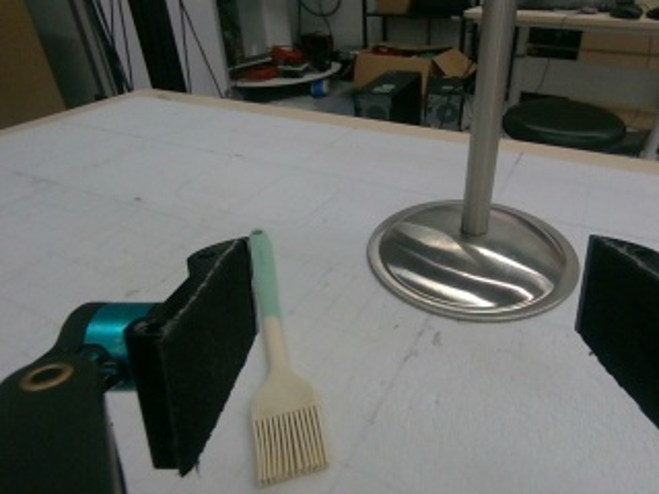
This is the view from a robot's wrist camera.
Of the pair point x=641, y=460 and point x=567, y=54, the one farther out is point x=567, y=54.
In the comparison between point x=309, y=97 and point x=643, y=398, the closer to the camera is point x=643, y=398.
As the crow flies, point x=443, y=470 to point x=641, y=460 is 85 millimetres.
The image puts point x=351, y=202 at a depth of 384 millimetres.
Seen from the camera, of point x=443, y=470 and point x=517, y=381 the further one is point x=517, y=381.
